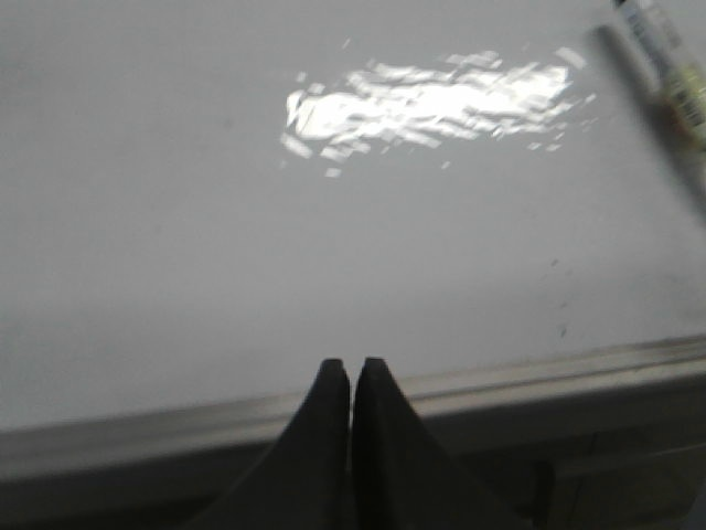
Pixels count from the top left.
sensor-to-pixel [639, 77] distance	28 centimetres
estimated depth of pixel [288, 394]	21 centimetres
distance from camera to pixel [408, 117]	25 centimetres
